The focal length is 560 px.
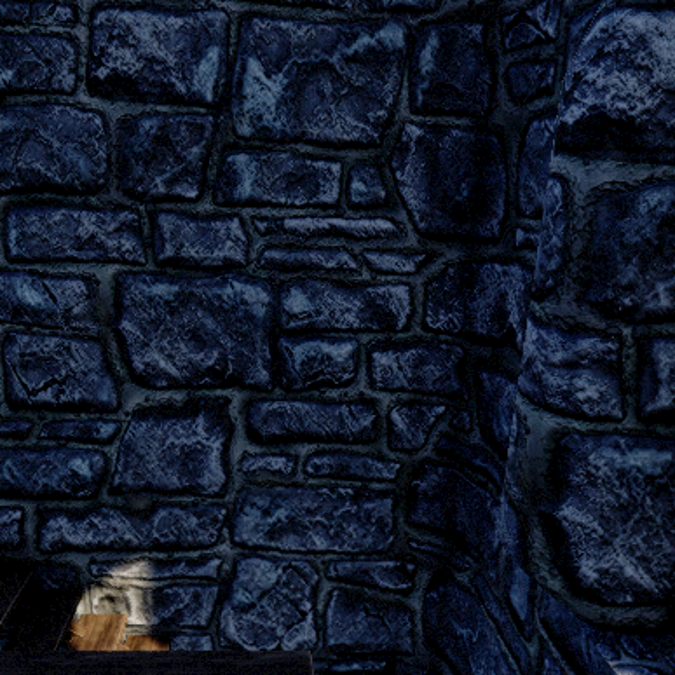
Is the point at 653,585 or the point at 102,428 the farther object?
the point at 102,428

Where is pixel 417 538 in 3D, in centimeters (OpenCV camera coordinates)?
(58, 150, 443)

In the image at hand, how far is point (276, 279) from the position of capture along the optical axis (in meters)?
3.87

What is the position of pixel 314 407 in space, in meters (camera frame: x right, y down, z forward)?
(-0.18, 0.50, 4.12)

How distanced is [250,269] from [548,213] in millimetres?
1972

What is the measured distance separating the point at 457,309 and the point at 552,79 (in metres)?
1.55

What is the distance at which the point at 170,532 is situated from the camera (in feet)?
13.7

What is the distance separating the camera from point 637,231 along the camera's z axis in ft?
7.99

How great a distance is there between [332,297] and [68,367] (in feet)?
6.31

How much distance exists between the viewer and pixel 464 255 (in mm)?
3925

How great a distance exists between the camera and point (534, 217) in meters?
3.32

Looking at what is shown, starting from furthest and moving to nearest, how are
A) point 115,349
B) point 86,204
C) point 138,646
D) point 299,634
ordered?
point 299,634, point 138,646, point 115,349, point 86,204

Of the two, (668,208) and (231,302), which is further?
(231,302)

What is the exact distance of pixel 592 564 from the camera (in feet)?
9.06

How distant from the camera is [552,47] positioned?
3124 millimetres

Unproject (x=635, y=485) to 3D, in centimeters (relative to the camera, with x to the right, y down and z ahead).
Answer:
(131, 65, 270)

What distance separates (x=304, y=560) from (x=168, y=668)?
2.19m

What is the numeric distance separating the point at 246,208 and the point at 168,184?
554 millimetres

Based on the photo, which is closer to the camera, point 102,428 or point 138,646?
point 102,428

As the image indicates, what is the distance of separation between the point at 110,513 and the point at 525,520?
2.87 metres

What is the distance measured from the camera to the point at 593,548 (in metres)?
2.74

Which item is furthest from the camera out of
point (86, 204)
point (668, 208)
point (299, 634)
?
point (299, 634)

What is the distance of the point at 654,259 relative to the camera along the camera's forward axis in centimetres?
247
